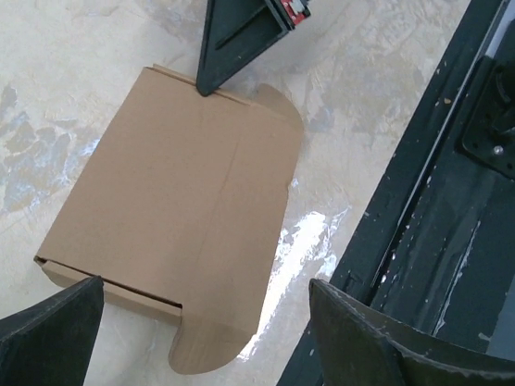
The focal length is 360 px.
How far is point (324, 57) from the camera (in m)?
0.372
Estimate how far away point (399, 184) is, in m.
0.354
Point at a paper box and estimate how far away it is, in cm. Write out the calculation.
Location: (172, 213)
Edge pixels: (91, 155), (273, 257)
Size in pixels = √((273 - 91)² + (257 - 155)²) = 209 px
True size ≈ 15.2 cm
Depth = focal length × true size / size in pixels = 360 × 15.2 / 209 = 26.2 cm
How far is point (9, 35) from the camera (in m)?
0.330
